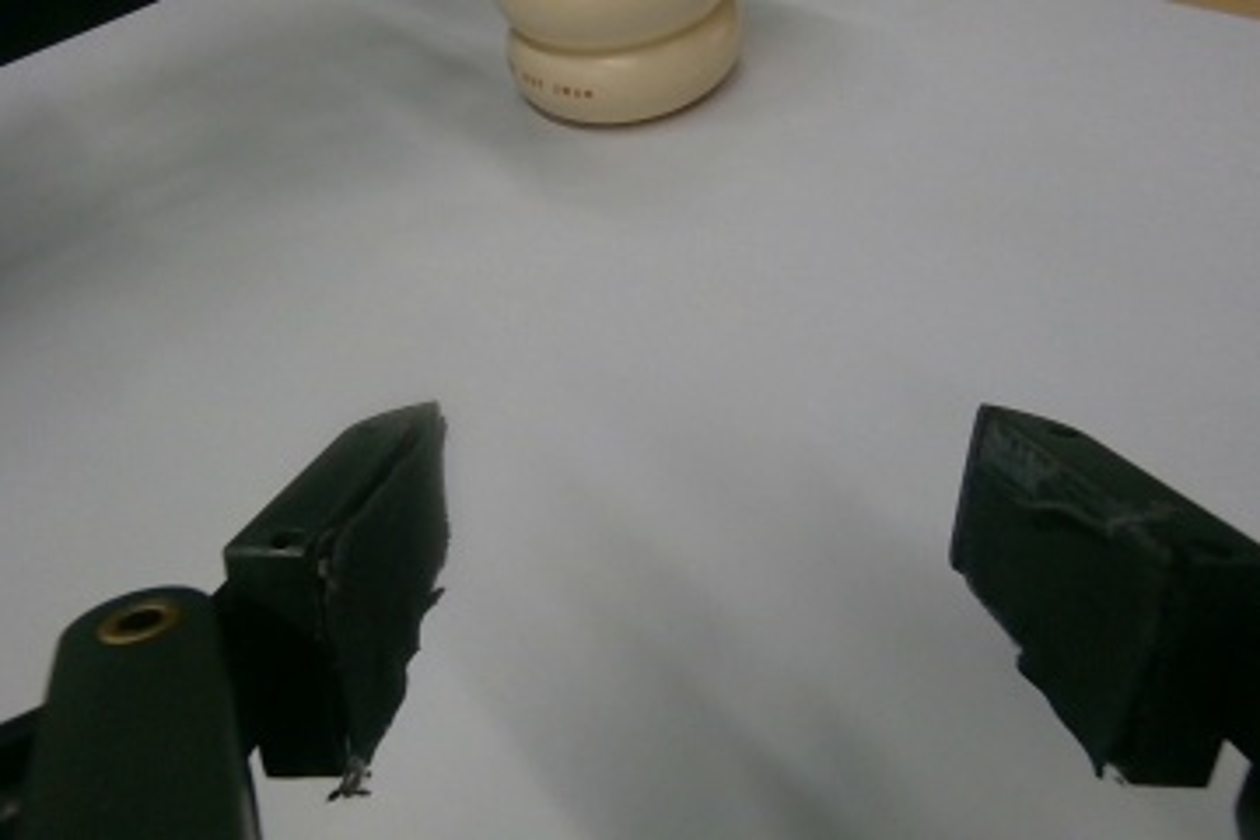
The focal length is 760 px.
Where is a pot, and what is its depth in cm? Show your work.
Location: (621, 61)
Endpoints: (509, 63), (733, 63)
Size in pixels = 733 - 509 = 224 px
Physical size ≈ 9.3 cm
Distance from the camera = focal length × physical size / size in pixels = 760 × 9.3 / 224 = 31.6 cm
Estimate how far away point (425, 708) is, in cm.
18.1
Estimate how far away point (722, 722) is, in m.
0.170
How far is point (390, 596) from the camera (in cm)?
7.7
